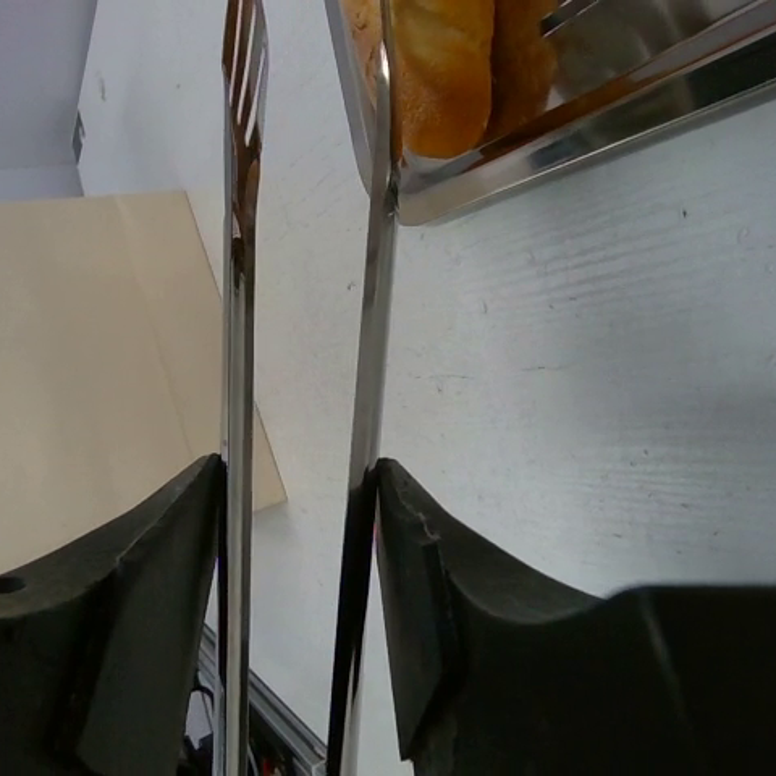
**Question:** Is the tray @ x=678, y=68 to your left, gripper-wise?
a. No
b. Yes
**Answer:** a. No

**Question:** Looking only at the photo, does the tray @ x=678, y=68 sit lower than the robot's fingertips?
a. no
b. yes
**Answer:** a. no

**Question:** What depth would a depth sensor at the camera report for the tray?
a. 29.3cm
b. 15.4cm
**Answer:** b. 15.4cm

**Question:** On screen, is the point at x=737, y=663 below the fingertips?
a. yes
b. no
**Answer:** a. yes

